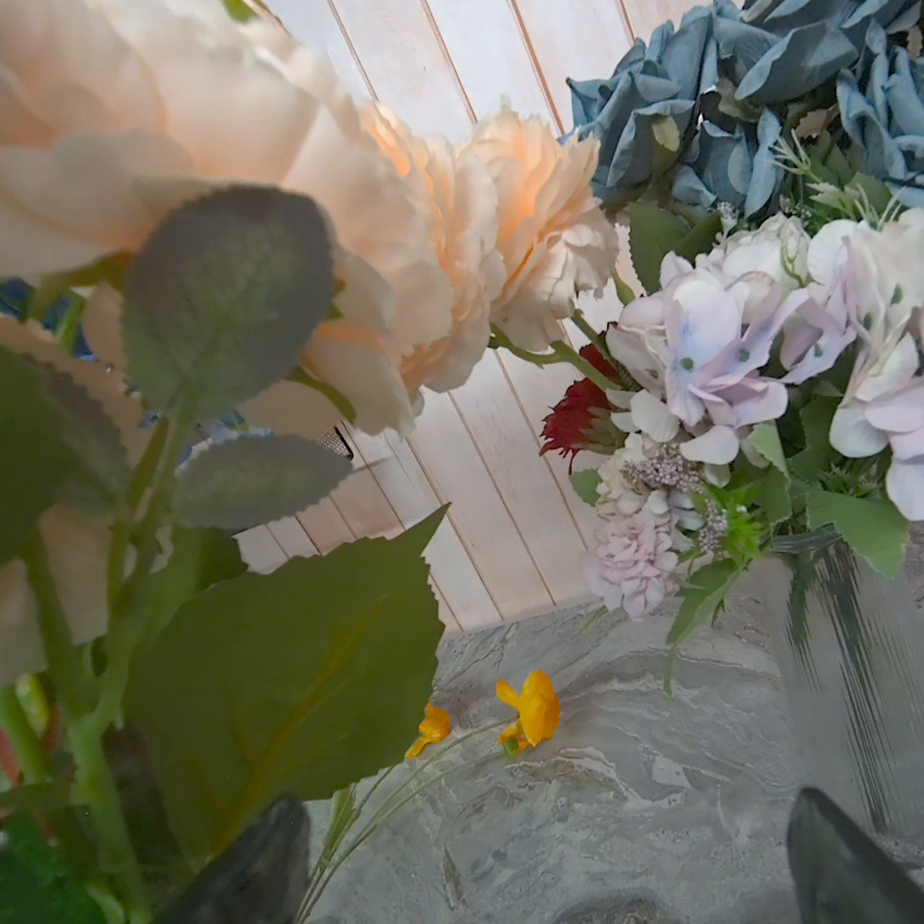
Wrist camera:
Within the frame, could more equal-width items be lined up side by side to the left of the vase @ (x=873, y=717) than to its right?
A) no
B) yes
B) yes
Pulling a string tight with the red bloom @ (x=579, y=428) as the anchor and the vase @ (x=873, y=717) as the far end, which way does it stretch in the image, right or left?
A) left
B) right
B) right
